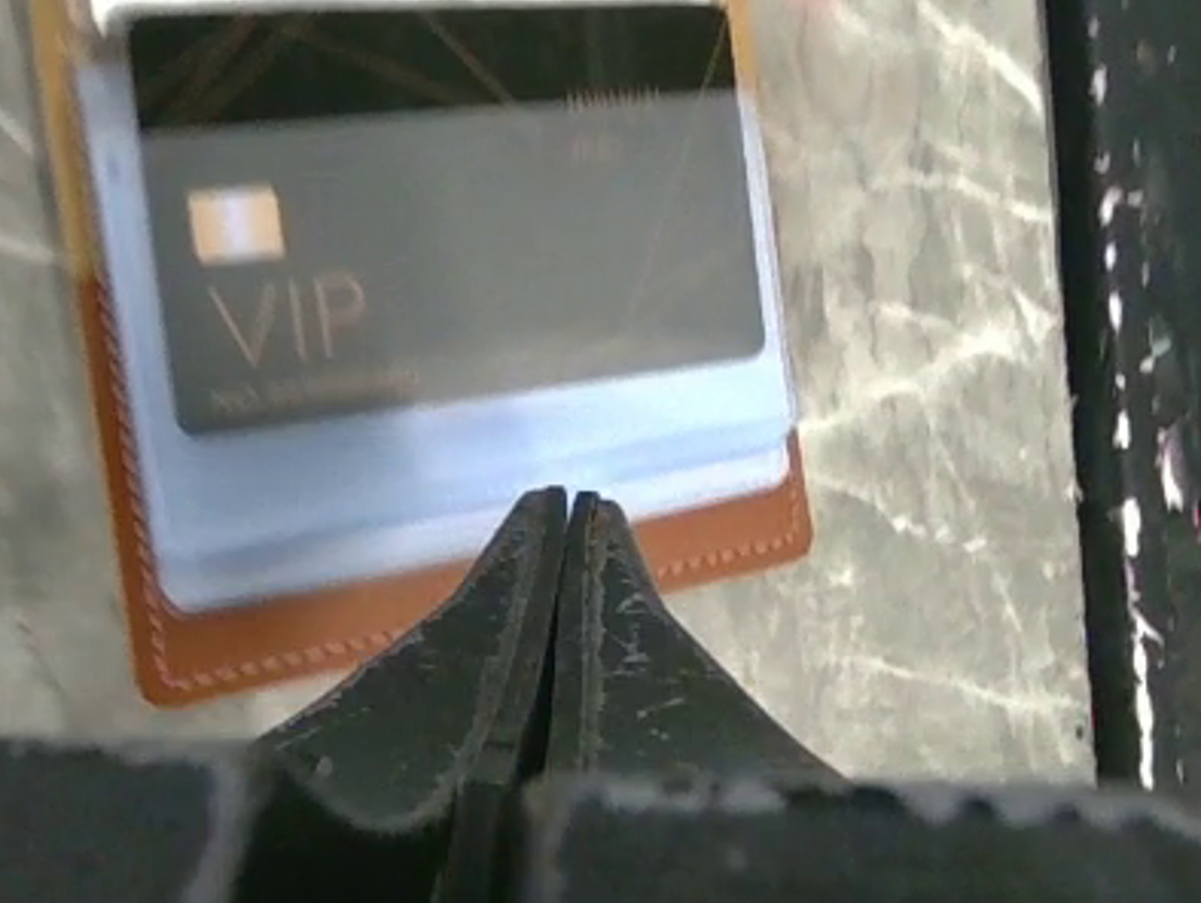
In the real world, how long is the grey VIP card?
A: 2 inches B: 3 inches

B

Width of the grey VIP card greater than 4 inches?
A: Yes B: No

B

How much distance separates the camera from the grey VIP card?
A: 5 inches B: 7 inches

B

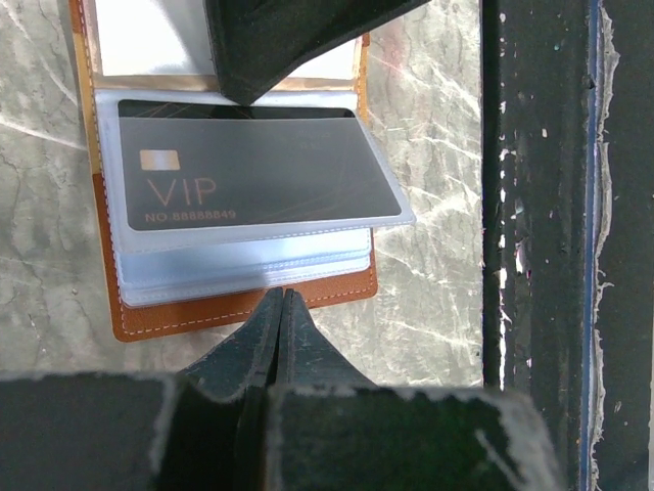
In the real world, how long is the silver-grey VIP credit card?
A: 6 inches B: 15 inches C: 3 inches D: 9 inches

C

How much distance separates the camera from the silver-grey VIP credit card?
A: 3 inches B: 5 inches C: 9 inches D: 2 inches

B

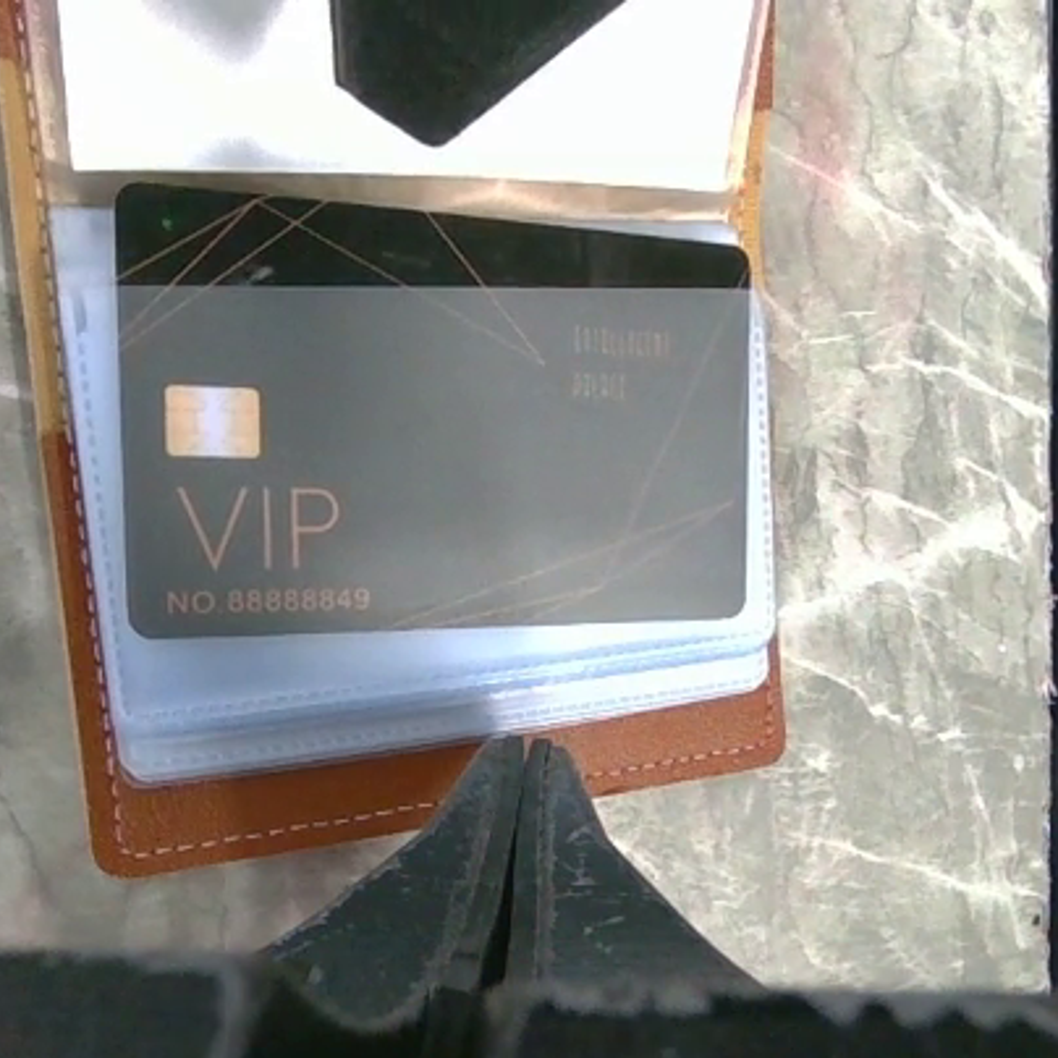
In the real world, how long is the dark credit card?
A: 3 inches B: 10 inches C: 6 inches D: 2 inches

A

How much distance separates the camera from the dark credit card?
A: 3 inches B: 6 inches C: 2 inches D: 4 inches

B

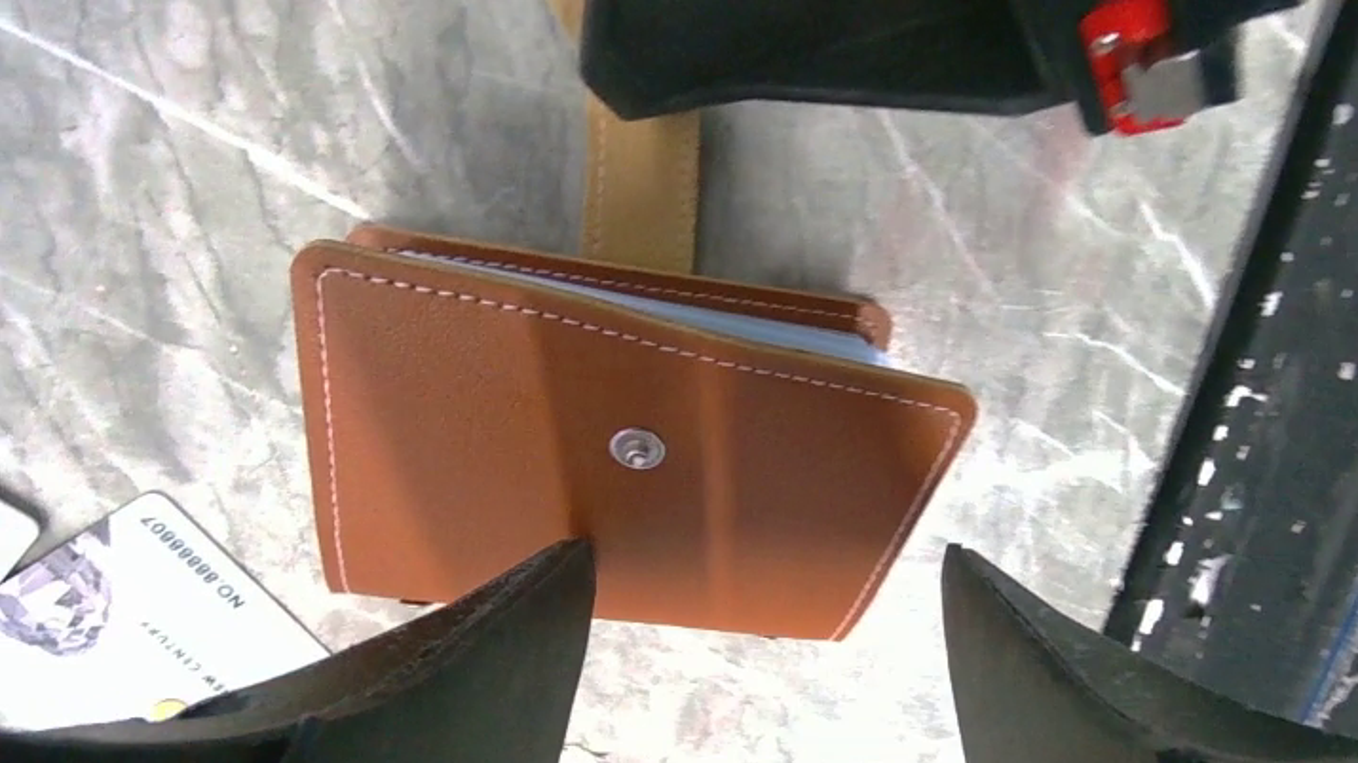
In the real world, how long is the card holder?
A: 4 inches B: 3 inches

A

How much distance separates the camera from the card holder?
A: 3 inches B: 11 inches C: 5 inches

C

